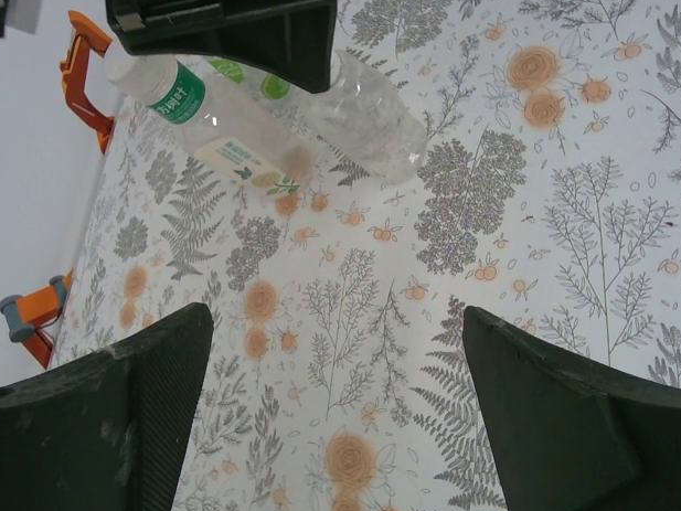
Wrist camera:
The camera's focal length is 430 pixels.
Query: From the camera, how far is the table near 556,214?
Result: About 33.4 cm.
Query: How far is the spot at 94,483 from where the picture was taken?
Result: About 7.9 cm.
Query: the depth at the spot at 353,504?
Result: That's 35.3 cm.
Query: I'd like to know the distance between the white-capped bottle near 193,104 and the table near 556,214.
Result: Around 28.6 cm.
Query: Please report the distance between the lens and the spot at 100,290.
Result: The depth is 55.5 cm.
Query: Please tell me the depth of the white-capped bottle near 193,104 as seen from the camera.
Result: The depth is 31.6 cm.
